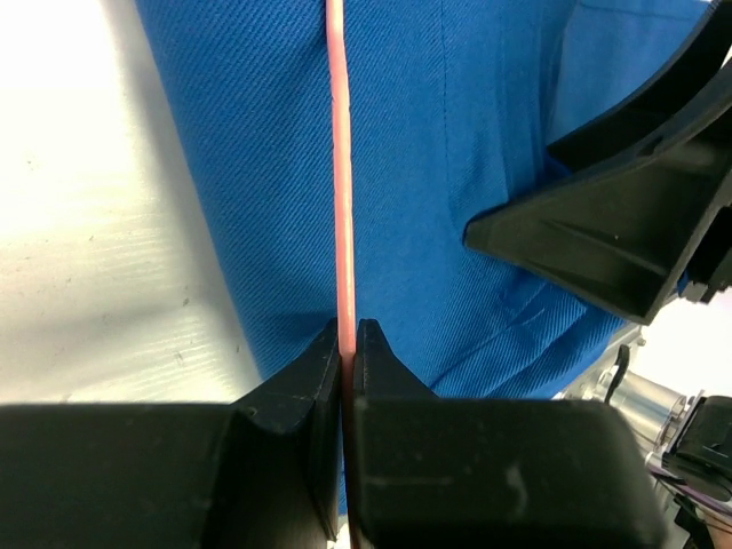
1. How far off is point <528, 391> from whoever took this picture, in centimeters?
I'd estimate 21.5 centimeters.
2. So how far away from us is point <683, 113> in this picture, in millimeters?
The camera is 143 millimeters from point <683, 113>.
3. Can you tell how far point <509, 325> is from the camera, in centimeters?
It's about 22.1 centimeters away.
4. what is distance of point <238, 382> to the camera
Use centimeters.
18.5 centimeters from the camera.
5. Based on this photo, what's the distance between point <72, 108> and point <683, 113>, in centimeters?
About 18.3 centimeters, straight-line.
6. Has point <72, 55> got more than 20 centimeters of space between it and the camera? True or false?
False
